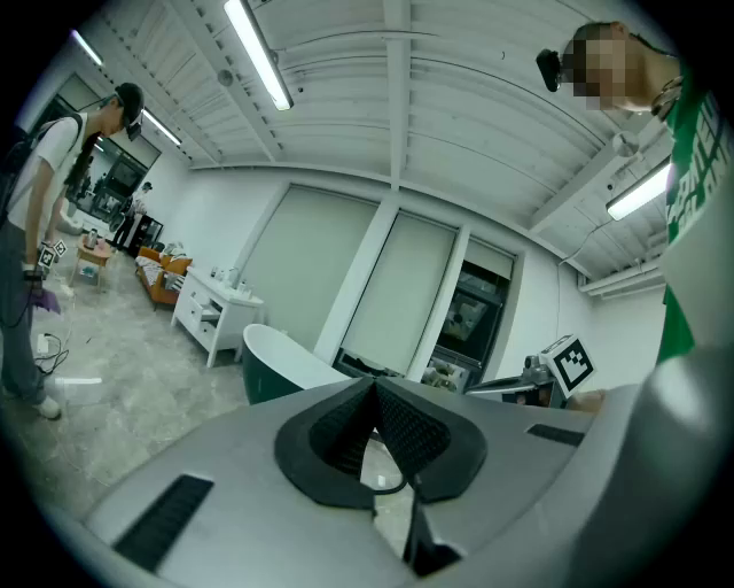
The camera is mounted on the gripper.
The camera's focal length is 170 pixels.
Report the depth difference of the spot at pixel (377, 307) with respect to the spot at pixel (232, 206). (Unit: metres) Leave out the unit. -0.35
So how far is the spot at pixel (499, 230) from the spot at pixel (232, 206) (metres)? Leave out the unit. 3.91
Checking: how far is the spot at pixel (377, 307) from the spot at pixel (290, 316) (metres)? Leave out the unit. 1.04
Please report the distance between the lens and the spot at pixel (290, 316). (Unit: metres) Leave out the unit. 1.95
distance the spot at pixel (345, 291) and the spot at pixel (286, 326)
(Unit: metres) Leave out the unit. 0.87
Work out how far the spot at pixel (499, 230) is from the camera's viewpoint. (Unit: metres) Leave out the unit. 1.70
